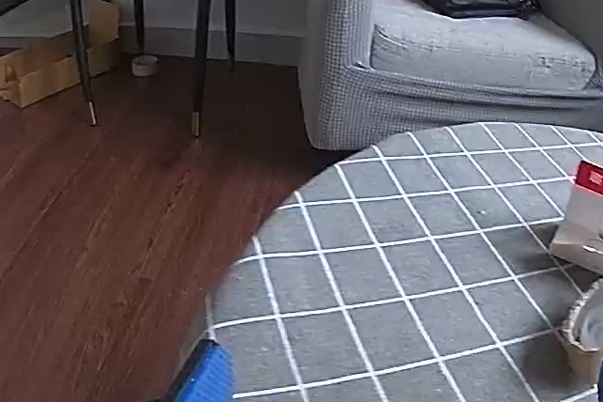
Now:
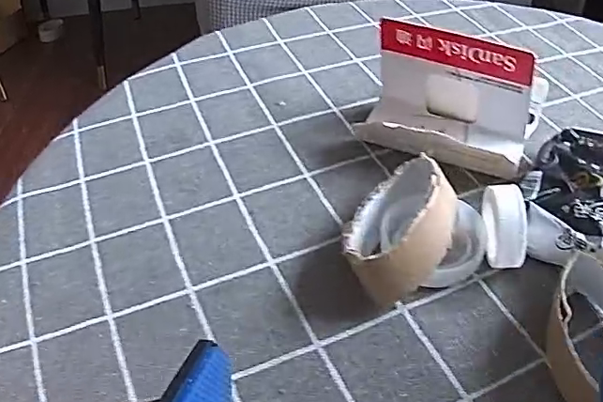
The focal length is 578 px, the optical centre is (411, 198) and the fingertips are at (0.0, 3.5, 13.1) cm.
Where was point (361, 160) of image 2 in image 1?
[553, 270]
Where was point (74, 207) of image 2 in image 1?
[317, 275]
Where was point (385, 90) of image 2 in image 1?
[568, 216]
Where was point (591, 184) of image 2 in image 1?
out of view
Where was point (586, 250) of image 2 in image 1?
out of view
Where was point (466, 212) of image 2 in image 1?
out of view
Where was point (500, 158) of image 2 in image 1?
out of view
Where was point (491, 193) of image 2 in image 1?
out of view
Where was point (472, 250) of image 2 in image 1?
out of view
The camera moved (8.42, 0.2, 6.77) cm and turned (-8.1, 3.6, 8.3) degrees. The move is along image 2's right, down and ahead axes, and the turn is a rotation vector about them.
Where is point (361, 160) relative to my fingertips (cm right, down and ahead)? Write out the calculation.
In image 1: (553, 270)
Lens distortion: small
Without the rotation = (553, 270) rotated by (8.1, -3.6, -8.3) degrees = (517, 170)
Disparity in x = 517 - 361 = 156 px
Pixels from centre = 517 - 411 = 106 px
Depth = (focal length * move right - pixels from centre * move ahead) / disparity = (578 * 8.42 - 106 * 6.77) / 156 = (4866.76 - 717.62) / 156 = 4149.14 / 156 = 26.6 cm
Right of the camera = (x - centre x) * depth / focal length = (361 - 411) * 26.6 / 578 = -2.3 cm
Down from the camera = (y - centre y) * depth / focal length = (160 - 198) * 26.6 / 578 = -1.7 cm
Offset = (right, down, depth) - fingertips = (-2.3, -1.7, 26.6) - (0.0, 3.5, 13.1) = (-2.3, -5.2, 13.5) cm
Is that point where the fingertips would close? no
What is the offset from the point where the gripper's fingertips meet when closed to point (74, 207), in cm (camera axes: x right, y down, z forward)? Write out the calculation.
In image 1: (317, 275)
Lens distortion: too large to triangulate
Depth by eye ≈ 22.1 cm
Right of the camera ≈ -14.7 cm
Down from the camera ≈ 0.4 cm
Offset = (right, down, depth) - fingertips = (-14.7, 0.4, 22.1) - (0.0, 3.5, 13.1) = (-14.7, -3.1, 9.0) cm
Is that point where the fingertips would close? no
